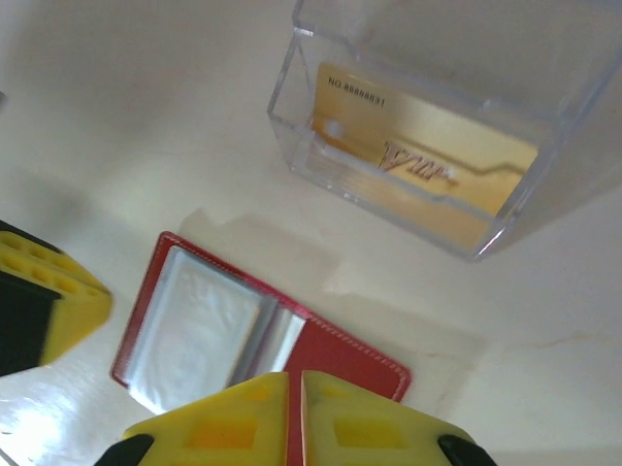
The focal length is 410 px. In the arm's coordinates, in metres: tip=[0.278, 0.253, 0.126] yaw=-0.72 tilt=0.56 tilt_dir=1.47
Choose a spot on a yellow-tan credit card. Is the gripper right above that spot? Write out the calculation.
Yellow-tan credit card: at (447, 154)
Going straight down, the gripper lands at: (372, 311)
Offset right in the image ≈ 0.033 m
Offset up in the image ≈ 0.067 m
Image right, in the arm's axes = (cos(yaw), sin(yaw)) = (cos(-0.72), sin(-0.72)) = (0.752, -0.659)
Image up, in the arm's axes = (-sin(yaw), cos(yaw)) = (0.659, 0.752)
Move = offset right × image right + offset up × image up = 0.033 × (0.752, -0.659) + 0.067 × (0.659, 0.752) = (0.069, 0.029) m
New position = tip + move = (0.278, 0.253) + (0.069, 0.029) = (0.347, 0.282) m
Length of the move = √(0.069² + 0.029²) = 0.075 m
Lined up (within 0.02 m)? 0.075 ≥ 0.02, so no
